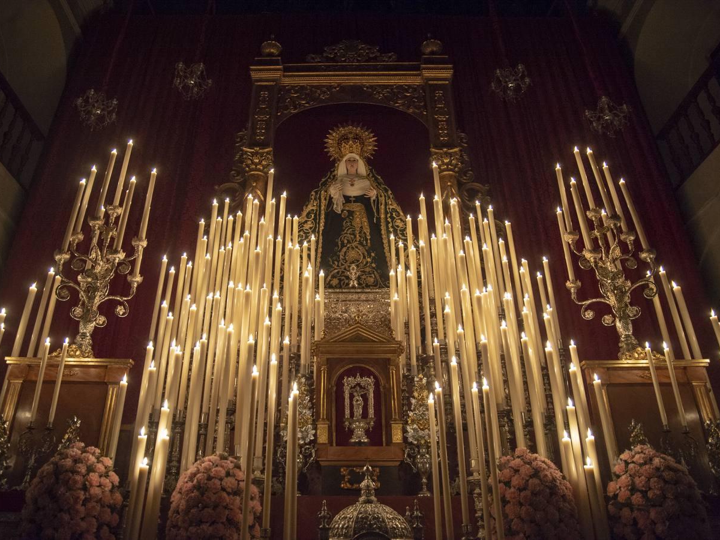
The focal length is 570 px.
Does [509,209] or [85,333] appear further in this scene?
[509,209]

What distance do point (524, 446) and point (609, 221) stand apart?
1943mm

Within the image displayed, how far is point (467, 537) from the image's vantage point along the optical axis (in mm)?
2575

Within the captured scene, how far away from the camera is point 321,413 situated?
4.31 metres

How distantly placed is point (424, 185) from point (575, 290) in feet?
6.99

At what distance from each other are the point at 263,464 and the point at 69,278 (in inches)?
116

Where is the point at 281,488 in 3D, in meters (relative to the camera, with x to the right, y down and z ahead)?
(-0.55, 1.52, 3.95)

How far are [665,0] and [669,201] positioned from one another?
243 centimetres

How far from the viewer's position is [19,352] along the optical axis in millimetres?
4262

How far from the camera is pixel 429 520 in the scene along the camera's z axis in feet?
12.0

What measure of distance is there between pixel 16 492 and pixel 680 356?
17.0 feet

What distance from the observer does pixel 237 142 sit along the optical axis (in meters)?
6.23

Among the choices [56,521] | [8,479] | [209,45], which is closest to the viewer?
[56,521]

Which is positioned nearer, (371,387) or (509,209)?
(371,387)

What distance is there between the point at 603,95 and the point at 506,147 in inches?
53.4

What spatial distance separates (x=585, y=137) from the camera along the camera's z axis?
20.5ft

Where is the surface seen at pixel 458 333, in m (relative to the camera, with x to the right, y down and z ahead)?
(0.56, 0.36, 3.27)

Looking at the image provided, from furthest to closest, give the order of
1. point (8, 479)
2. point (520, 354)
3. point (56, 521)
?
point (520, 354) → point (8, 479) → point (56, 521)

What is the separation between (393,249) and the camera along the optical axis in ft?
17.4

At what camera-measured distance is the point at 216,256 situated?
4.49 metres

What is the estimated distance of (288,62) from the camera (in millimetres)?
6918

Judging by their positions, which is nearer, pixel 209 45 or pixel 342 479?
pixel 342 479

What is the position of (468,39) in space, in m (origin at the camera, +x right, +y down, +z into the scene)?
(1.36, -2.89, 7.14)
